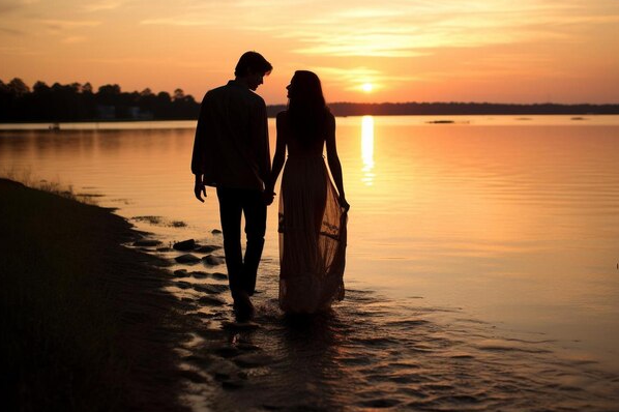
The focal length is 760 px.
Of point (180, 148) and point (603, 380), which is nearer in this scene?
point (603, 380)

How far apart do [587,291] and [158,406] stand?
765 centimetres

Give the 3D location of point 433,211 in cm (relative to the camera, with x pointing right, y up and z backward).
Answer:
(344, -16, -2120)

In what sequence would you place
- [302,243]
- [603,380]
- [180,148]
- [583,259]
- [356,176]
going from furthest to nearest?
[180,148]
[356,176]
[583,259]
[302,243]
[603,380]

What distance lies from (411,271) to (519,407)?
670cm

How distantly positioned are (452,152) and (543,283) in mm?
45955

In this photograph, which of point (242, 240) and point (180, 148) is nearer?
point (242, 240)

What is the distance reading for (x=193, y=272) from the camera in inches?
440

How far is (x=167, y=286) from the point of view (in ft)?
33.3

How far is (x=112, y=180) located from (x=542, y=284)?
23.1 meters

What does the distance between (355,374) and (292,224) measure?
236cm

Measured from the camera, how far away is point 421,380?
6.35 meters

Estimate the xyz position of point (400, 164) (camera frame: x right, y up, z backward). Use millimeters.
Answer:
(5189, 2401, -43689)

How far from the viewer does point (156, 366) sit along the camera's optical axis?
21.3 ft

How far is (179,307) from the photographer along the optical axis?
885cm

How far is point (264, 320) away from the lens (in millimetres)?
8274

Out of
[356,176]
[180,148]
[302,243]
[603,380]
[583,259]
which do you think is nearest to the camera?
[603,380]

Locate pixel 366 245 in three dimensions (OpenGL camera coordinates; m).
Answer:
(1.14, -0.79, -15.14)

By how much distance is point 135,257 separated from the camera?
12.2 metres

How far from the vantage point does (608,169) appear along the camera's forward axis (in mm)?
36750

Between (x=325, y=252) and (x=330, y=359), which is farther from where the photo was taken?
(x=325, y=252)

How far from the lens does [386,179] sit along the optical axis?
107 ft

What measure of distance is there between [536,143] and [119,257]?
221ft
